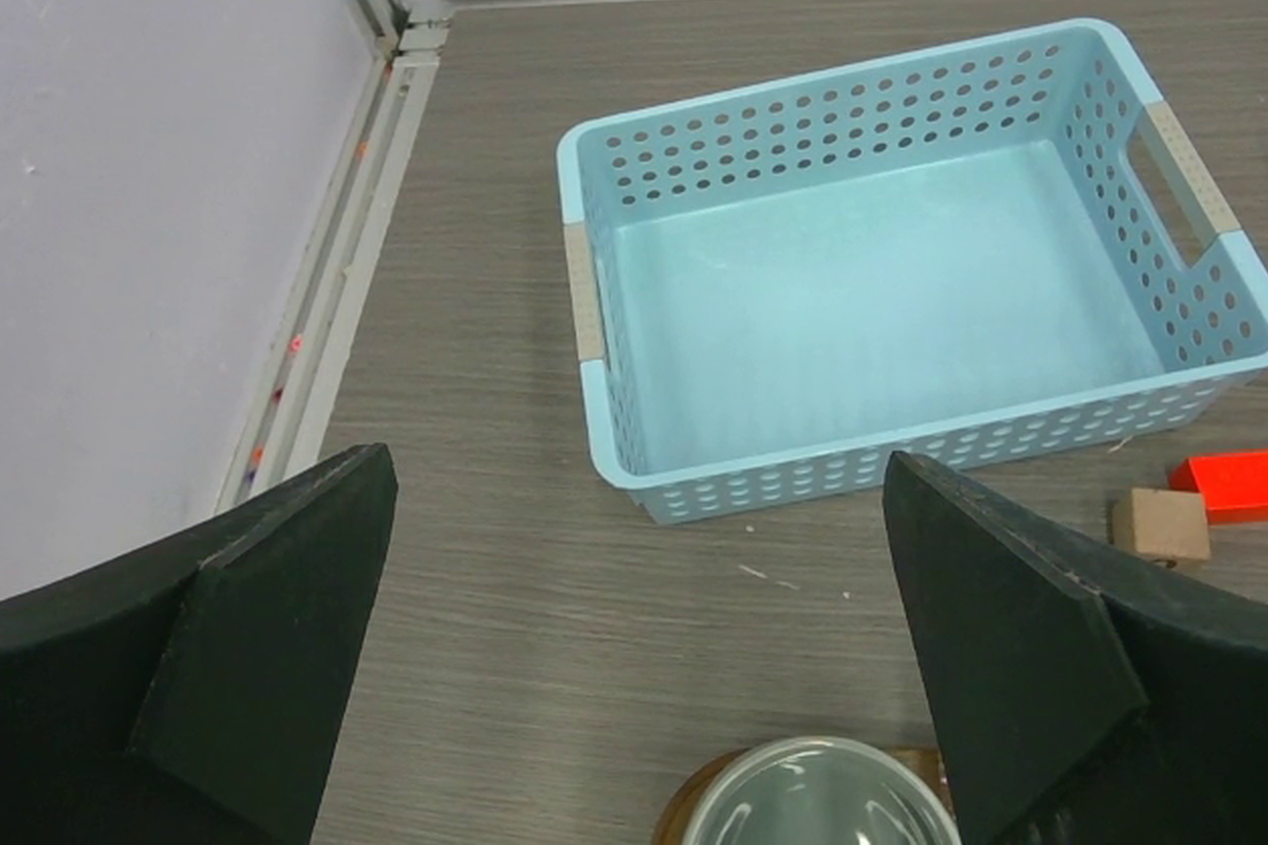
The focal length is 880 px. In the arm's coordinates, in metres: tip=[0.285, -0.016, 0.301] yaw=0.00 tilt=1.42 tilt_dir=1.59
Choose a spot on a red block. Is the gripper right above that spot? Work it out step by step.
Red block: pixel (1260, 486)
Spot straight below the gripper: (728, 727)
Offset right in the picture ≈ 0.241 m
Offset up in the picture ≈ 0.088 m
Picture right, in the arm's axes = (cos(yaw), sin(yaw)) = (cos(0.00), sin(0.00)) = (1.000, 0.000)
Picture up, in the arm's axes = (-sin(yaw), cos(yaw)) = (0.000, 1.000)
Move = offset right * picture right + offset up * picture up = 0.241 * (1.000, 0.000) + 0.088 * (0.000, 1.000) = (0.241, 0.088) m
Target = tip + move = (0.285, -0.016) + (0.241, 0.088) = (0.526, 0.072) m
Distance to move = sqrt(0.241^2 + 0.088^2) = 0.257 m
Lined up (within 0.02 m)? 0.257 >= 0.02, so no
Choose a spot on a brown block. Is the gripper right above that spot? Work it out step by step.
Brown block: pixel (1159, 530)
Spot straight below the gripper: (728, 727)
Offset right in the picture ≈ 0.192 m
Offset up in the picture ≈ 0.070 m
Picture right, in the arm's axes = (cos(yaw), sin(yaw)) = (cos(0.00), sin(0.00)) = (1.000, 0.000)
Picture up, in the arm's axes = (-sin(yaw), cos(yaw)) = (0.000, 1.000)
Move = offset right * picture right + offset up * picture up = 0.192 * (1.000, 0.000) + 0.070 * (0.000, 1.000) = (0.192, 0.070) m
Target = tip + move = (0.285, -0.016) + (0.192, 0.070) = (0.477, 0.054) m
Distance to move = sqrt(0.192^2 + 0.070^2) = 0.204 m
Lined up (within 0.02 m)? 0.204 >= 0.02, so no
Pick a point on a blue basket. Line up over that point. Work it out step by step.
Blue basket: pixel (880, 277)
Spot straight below the gripper: (728, 727)
Offset right in the picture ≈ 0.096 m
Offset up in the picture ≈ 0.229 m
Picture right, in the arm's axes = (cos(yaw), sin(yaw)) = (cos(0.00), sin(0.00)) = (1.000, 0.000)
Picture up, in the arm's axes = (-sin(yaw), cos(yaw)) = (0.000, 1.000)
Move = offset right * picture right + offset up * picture up = 0.096 * (1.000, 0.000) + 0.229 * (0.000, 1.000) = (0.096, 0.229) m
Target = tip + move = (0.285, -0.016) + (0.096, 0.229) = (0.381, 0.213) m
Distance to move = sqrt(0.096^2 + 0.229^2) = 0.248 m
Lined up already (within 0.02 m)? 0.248 >= 0.02, so no
